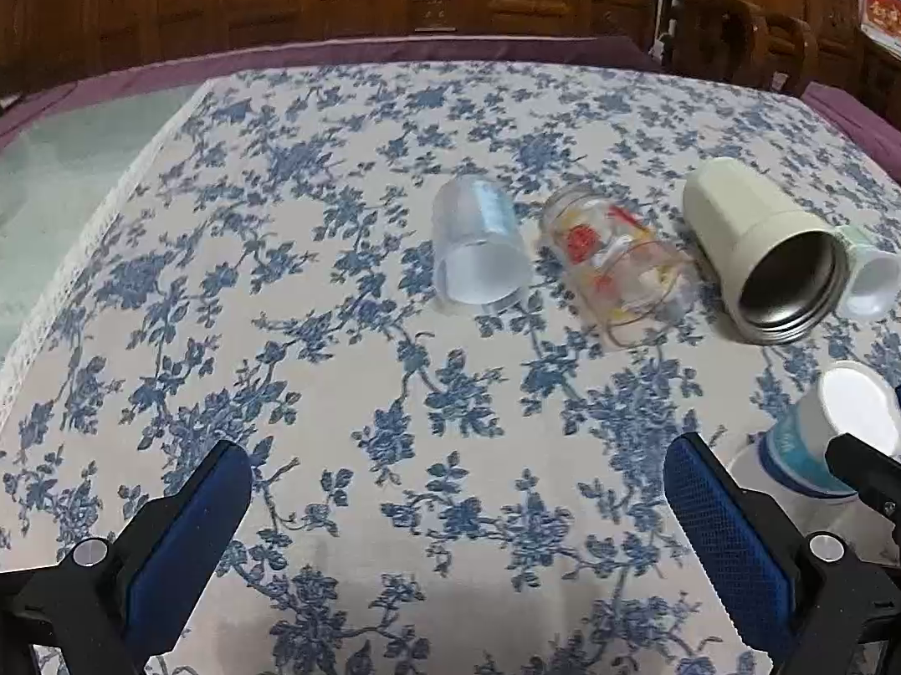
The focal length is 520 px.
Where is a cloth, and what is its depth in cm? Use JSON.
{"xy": [462, 601], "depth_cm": 19.2}
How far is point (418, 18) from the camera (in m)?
1.19
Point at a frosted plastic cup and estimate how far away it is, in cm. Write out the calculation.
Location: (481, 262)
Opposite edges: (479, 176), (483, 313)
Span in the image = √((483 − 479)² + (313 − 176)²) = 137 px
Real span ≈ 8.9 cm
Depth = focal length × real span ÷ span in the image = 520 × 8.9 ÷ 137 = 33.8 cm
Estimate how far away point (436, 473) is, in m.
0.24
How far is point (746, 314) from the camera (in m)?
0.30
